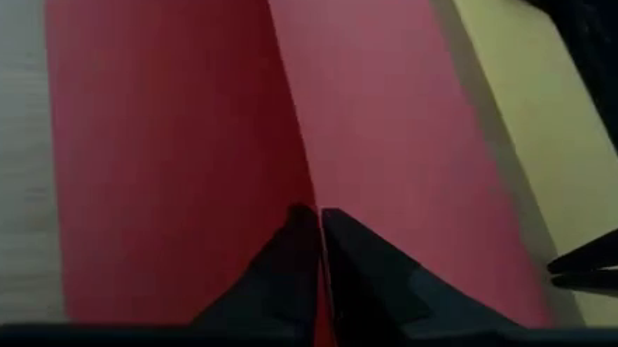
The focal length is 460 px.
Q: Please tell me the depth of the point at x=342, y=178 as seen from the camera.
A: 18.1 cm
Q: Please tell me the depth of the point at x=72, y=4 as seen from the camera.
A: 12.8 cm
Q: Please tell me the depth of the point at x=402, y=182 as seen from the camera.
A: 20.8 cm
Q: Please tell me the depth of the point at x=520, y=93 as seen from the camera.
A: 35.5 cm
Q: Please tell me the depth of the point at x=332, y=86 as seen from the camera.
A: 19.9 cm
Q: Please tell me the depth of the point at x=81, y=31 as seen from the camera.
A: 12.7 cm
